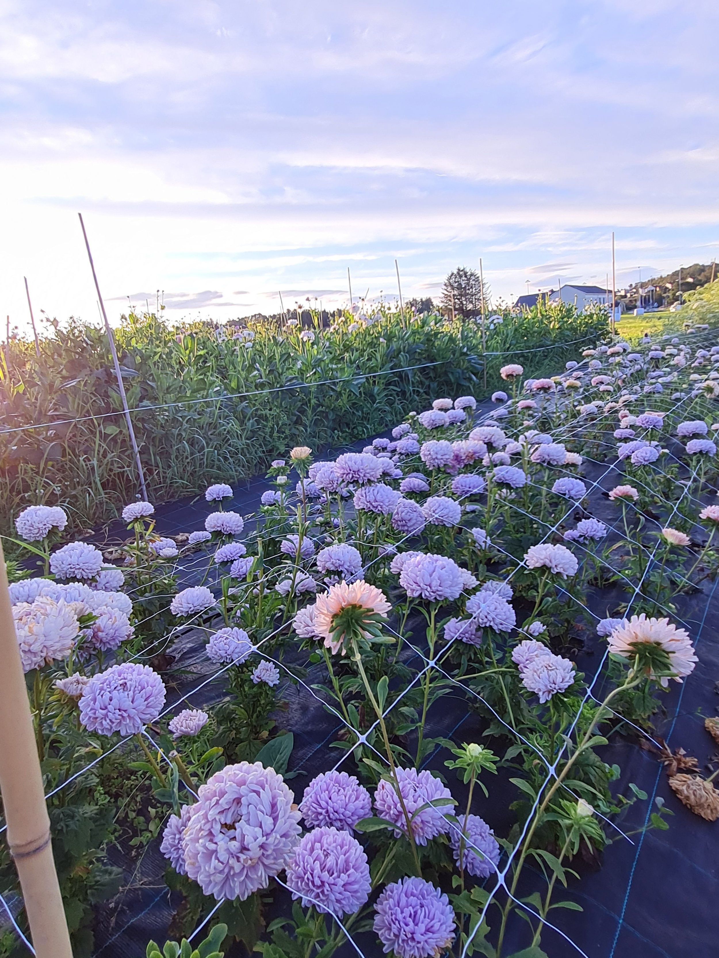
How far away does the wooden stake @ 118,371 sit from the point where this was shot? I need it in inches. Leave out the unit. 125.0
